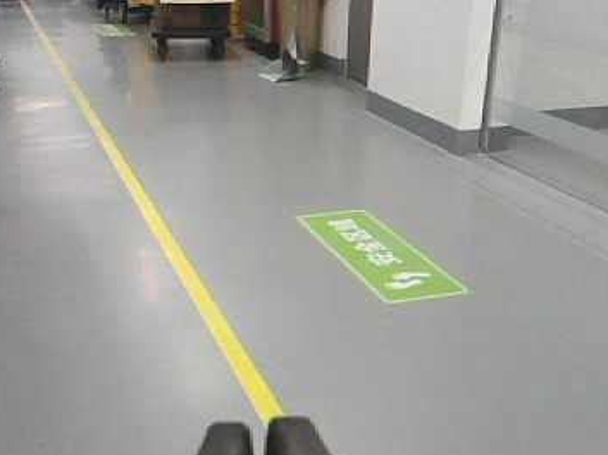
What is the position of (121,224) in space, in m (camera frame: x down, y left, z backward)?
(-0.009, 0.621, -2.879)

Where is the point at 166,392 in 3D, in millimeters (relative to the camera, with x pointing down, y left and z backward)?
(368, 307, -1877)

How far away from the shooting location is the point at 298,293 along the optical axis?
239.5 centimetres

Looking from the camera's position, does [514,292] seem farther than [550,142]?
No

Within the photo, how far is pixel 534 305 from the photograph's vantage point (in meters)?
2.376

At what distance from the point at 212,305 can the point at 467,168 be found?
171.7 centimetres

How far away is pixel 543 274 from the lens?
8.474 feet

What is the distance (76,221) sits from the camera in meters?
2.886

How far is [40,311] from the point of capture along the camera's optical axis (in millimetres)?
2240

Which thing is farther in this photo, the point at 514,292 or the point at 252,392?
the point at 514,292

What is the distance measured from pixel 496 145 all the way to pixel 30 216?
196.7 cm

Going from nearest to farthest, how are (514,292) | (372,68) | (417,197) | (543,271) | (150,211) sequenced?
(514,292) → (543,271) → (150,211) → (417,197) → (372,68)

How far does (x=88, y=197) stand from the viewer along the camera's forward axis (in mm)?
3131

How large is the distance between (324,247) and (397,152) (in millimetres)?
1221

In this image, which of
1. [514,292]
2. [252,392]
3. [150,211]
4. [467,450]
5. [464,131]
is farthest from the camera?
[464,131]

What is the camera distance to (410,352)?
6.864 feet

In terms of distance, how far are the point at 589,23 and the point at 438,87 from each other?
0.871 meters

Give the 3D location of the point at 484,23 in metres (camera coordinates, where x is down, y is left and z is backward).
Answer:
(-0.853, -0.755, -3.665)

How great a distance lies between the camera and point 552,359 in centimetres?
208.1

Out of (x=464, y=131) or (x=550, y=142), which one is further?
(x=464, y=131)

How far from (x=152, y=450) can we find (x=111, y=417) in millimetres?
154

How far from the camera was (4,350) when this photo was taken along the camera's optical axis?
6.686ft

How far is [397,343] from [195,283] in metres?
0.637
